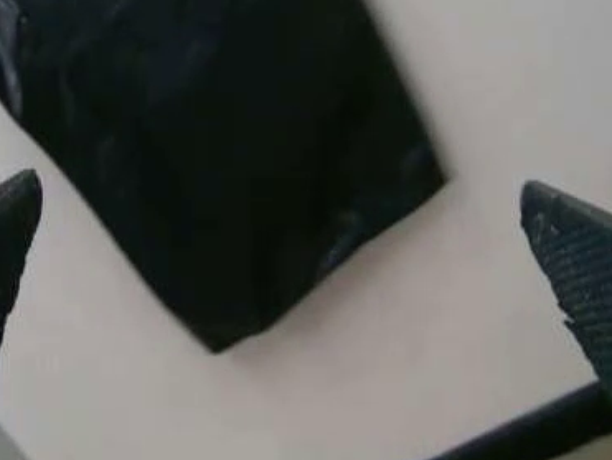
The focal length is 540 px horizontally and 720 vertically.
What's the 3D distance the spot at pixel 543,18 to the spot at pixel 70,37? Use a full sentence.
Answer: A straight line from the spot at pixel 543,18 to the spot at pixel 70,37 would be 43.1 cm long.
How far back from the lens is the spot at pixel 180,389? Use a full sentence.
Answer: The spot at pixel 180,389 lies at roughly 70.6 cm from the camera.
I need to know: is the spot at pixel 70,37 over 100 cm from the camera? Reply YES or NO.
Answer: NO
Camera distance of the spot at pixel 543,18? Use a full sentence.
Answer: Looking through the camera, the spot at pixel 543,18 is about 49.3 cm away.
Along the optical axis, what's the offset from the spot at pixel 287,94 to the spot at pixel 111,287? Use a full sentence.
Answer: Compared with the spot at pixel 287,94, the spot at pixel 111,287 is farther from the lens by 15.3 cm.
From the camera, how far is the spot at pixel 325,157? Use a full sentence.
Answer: The scene depth at the spot at pixel 325,157 is 52.2 cm.
